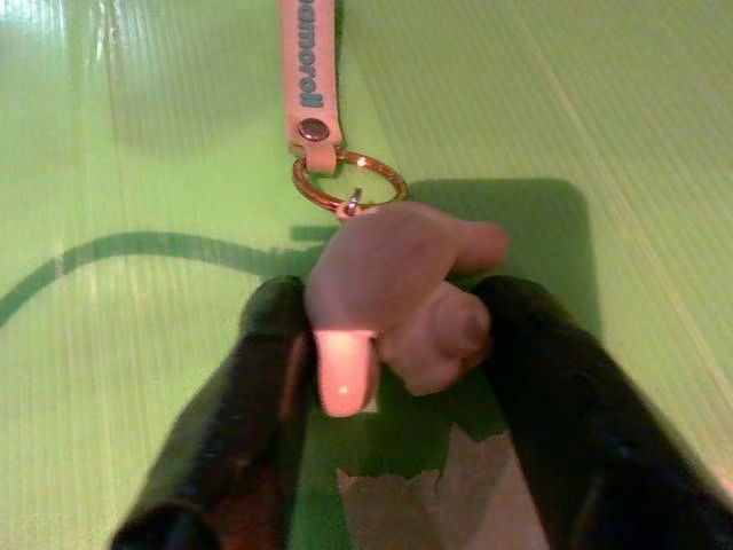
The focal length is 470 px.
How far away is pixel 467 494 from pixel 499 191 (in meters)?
0.071

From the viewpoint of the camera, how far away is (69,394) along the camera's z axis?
102mm

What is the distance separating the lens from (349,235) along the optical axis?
8.7 cm

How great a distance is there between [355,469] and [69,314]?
0.249 ft

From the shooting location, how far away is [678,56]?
0.130m

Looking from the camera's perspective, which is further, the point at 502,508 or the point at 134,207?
the point at 134,207

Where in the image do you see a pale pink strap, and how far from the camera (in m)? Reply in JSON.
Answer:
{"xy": [308, 57], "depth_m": 0.118}

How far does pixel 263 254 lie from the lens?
0.111 metres

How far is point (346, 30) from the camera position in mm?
133

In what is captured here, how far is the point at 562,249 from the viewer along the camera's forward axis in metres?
0.112

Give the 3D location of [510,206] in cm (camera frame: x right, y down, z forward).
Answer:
(3.6, -1.6, 11.7)

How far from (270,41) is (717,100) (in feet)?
0.409

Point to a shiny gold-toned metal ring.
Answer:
(346, 185)

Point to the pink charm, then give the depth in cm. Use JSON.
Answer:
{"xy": [395, 297], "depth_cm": 8.5}

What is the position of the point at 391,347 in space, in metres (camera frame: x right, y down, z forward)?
(0.005, 0.014, 0.086)

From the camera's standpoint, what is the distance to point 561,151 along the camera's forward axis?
12.2 centimetres

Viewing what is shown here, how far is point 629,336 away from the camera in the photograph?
104 mm

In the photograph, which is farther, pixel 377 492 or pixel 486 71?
pixel 486 71
